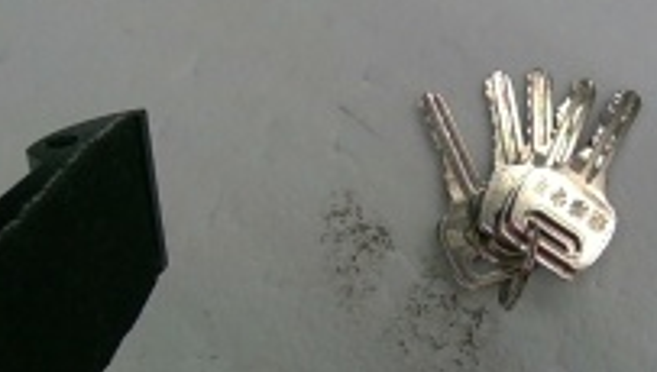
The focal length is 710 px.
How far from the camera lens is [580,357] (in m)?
0.158

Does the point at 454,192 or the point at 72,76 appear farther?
the point at 72,76

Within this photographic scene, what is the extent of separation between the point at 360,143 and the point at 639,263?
7.4 centimetres

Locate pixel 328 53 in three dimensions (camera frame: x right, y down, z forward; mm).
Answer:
(0, -36, 191)

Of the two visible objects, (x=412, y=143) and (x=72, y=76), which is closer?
(x=412, y=143)

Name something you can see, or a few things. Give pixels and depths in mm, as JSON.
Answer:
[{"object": "keys", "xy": [532, 189], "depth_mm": 165}]

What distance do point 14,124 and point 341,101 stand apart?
0.087 meters

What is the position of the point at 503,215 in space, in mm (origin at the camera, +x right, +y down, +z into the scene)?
(41, 7, 163)

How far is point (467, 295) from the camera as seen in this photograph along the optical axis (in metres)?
0.166

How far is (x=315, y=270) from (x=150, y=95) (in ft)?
0.218

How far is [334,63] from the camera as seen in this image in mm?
190

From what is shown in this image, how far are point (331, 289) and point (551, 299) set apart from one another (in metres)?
0.052

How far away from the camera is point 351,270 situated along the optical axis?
6.78 inches

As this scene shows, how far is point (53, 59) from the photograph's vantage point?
7.96 inches

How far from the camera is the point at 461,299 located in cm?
16.6

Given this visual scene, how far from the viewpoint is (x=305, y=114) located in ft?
0.612

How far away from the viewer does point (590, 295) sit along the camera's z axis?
0.162 meters
